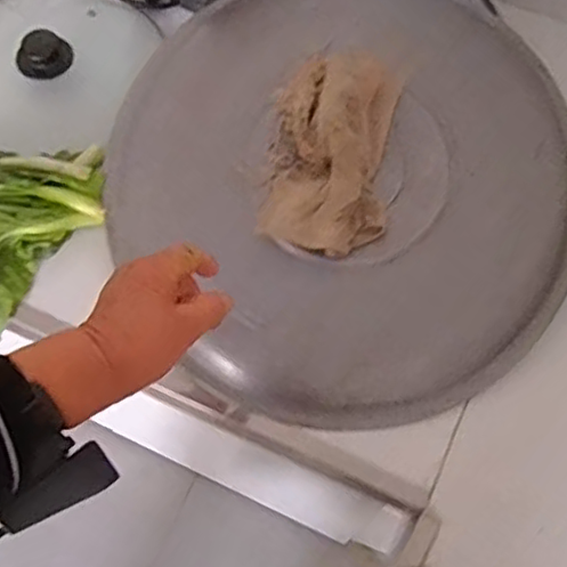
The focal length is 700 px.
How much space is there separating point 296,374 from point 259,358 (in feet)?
0.11

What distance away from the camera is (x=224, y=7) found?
0.68 meters

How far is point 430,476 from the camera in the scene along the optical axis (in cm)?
58.0

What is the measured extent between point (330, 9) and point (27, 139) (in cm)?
34.1

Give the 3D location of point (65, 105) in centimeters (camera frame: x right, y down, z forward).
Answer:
(-23.8, -19.0, 77.4)

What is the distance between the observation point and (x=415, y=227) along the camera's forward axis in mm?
607

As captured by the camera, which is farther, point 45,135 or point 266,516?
point 266,516

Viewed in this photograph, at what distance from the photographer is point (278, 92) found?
630 mm

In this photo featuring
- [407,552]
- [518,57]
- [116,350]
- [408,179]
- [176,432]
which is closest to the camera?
[116,350]

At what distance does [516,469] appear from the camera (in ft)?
1.95

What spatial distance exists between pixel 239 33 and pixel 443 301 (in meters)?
0.31

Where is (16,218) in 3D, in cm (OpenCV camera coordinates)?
(-24.1, -5.7, 62.7)

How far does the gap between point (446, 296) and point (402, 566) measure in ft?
0.75

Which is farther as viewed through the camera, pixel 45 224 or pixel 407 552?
pixel 45 224

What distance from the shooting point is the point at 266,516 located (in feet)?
3.70

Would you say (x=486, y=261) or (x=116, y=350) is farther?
(x=486, y=261)

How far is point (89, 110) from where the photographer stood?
0.79m

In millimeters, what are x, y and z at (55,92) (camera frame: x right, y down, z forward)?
(-246, -202, 766)

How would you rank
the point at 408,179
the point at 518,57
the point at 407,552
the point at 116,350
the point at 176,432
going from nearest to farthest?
the point at 116,350 → the point at 407,552 → the point at 408,179 → the point at 518,57 → the point at 176,432

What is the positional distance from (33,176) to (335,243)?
27.9 cm

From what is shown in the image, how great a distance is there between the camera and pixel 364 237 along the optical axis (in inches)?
23.40

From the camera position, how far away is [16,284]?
0.64 m

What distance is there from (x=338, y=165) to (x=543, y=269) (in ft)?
0.69
